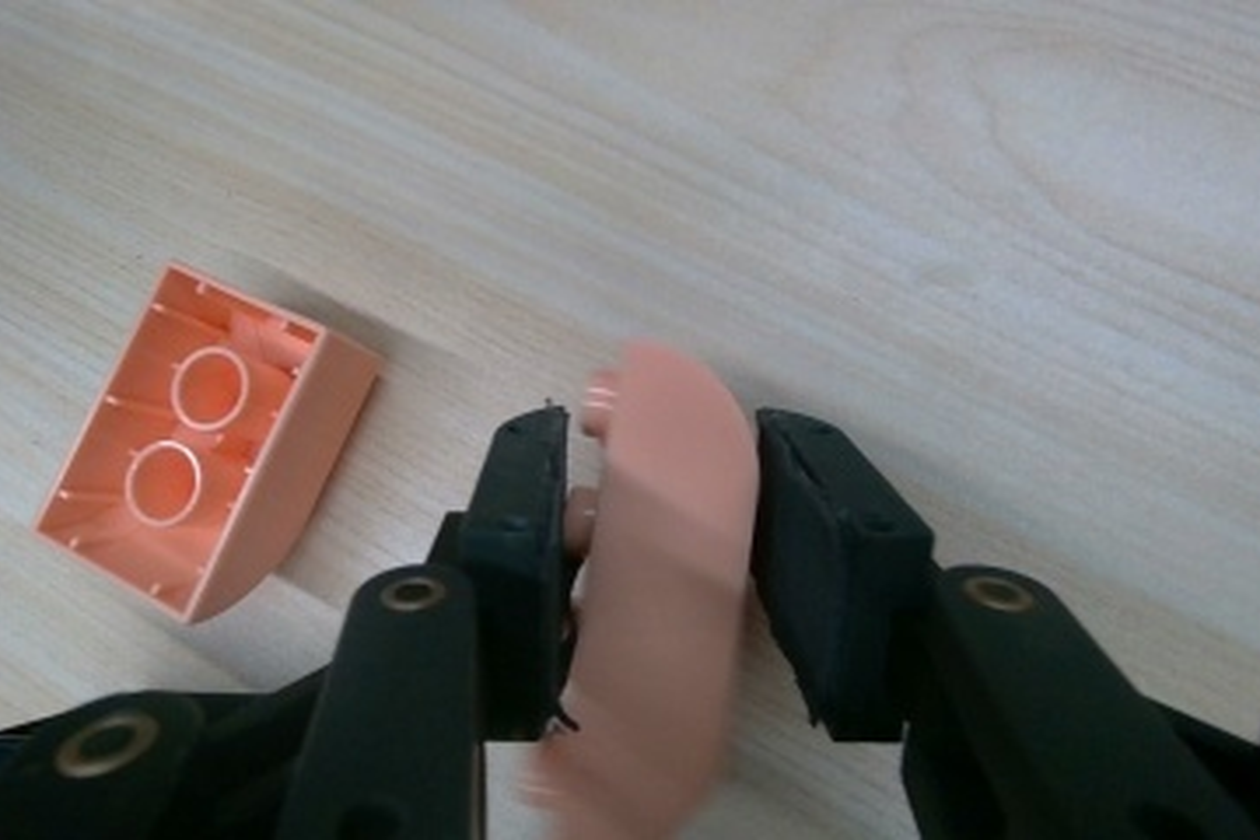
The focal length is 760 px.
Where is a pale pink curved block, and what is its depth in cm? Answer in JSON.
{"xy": [652, 579], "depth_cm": 8.6}
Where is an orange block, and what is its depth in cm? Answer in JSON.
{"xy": [197, 446], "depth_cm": 11.9}
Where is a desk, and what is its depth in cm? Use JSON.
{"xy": [995, 211], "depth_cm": 12.4}
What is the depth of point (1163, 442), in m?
0.115
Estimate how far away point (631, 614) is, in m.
0.084
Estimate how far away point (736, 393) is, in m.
0.126
